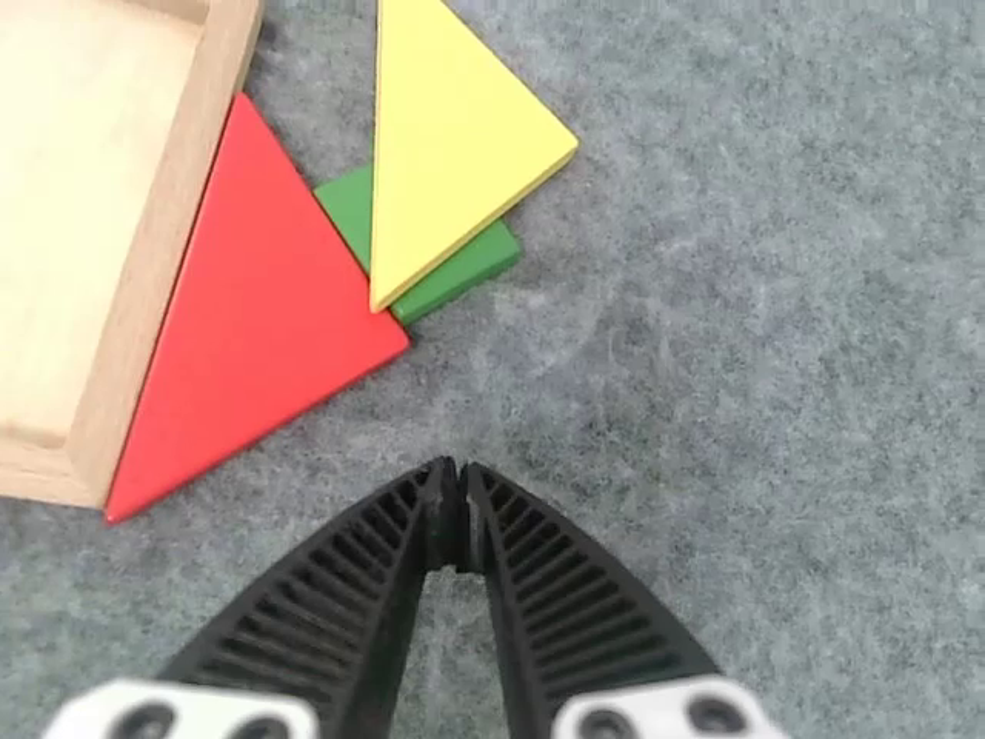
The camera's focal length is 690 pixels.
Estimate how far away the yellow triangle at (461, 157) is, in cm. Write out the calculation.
Real size ≈ 4.9 cm
Edge pixels: (374, 155), (567, 160)
Size in the image = √((567 - 374)² + (160 - 155)²) = 193 px
Depth = focal length · real size / size in the image = 690 · 4.9 / 193 = 17.5 cm
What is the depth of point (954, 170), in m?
0.234
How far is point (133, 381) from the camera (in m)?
0.137
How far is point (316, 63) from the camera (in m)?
0.173
